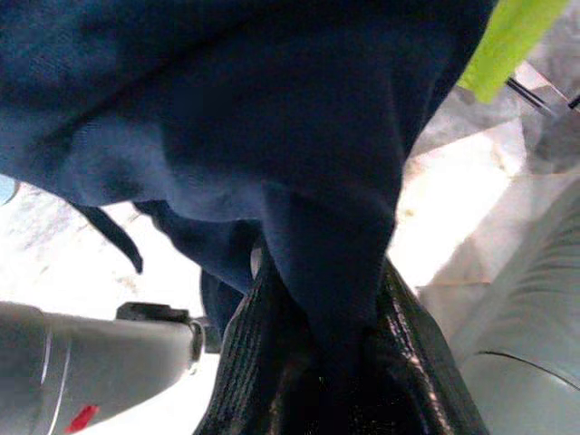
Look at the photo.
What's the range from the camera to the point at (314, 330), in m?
0.061 m

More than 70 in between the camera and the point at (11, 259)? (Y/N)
N

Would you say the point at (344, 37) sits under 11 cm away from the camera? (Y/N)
Y

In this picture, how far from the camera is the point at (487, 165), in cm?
87.4 cm

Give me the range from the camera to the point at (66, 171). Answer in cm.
8.5 cm

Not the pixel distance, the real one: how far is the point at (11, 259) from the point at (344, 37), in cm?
97.8 cm

